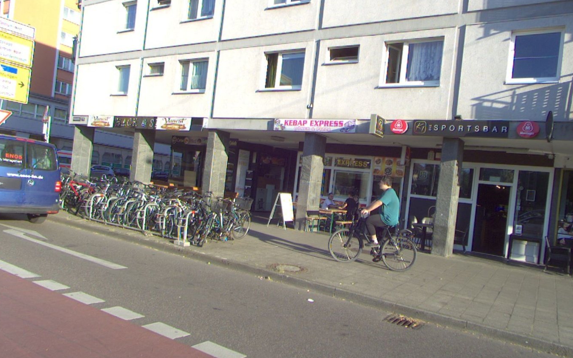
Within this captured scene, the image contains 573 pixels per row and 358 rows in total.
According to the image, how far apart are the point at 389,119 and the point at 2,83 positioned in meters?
16.4

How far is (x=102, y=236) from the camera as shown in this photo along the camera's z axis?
9.94 meters

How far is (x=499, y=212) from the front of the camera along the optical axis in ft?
61.6

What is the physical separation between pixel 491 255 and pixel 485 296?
6.04 meters

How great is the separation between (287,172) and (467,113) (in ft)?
35.3

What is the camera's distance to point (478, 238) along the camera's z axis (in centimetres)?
1400

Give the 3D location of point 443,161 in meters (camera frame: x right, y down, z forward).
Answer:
(4.24, -0.44, 11.27)

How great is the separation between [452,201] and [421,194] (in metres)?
4.20

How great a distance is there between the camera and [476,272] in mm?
9402

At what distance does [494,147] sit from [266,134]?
25.2ft

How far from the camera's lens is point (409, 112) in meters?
11.8

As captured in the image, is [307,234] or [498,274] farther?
[307,234]

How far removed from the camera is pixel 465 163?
13.2m

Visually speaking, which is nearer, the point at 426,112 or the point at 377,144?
the point at 426,112

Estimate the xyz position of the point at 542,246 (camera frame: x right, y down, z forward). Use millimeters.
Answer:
(7211, 1827, 11603)

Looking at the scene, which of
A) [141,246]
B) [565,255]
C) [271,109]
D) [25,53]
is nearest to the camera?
[141,246]

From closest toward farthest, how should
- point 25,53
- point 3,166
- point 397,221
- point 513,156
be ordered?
point 397,221, point 3,166, point 513,156, point 25,53

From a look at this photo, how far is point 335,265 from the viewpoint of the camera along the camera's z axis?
856 cm

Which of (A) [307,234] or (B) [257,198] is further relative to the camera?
(B) [257,198]

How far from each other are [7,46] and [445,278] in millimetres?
19471

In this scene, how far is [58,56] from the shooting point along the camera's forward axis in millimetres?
50066

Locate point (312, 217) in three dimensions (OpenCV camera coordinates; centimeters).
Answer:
(84, 120, 1340)

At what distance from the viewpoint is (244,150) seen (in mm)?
18703
